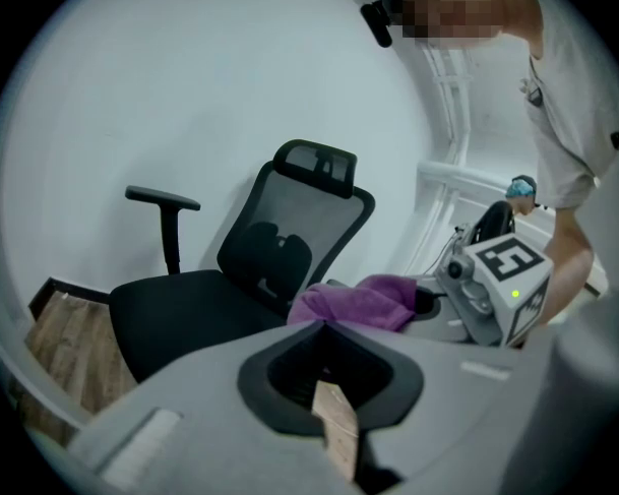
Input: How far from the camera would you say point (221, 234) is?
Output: ~71.6cm
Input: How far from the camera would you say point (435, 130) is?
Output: ~154.7cm
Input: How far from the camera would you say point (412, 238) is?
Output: ~179.1cm
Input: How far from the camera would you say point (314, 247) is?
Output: ~54.5cm
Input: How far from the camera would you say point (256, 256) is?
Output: ~56.5cm
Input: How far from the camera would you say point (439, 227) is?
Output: ~165.9cm
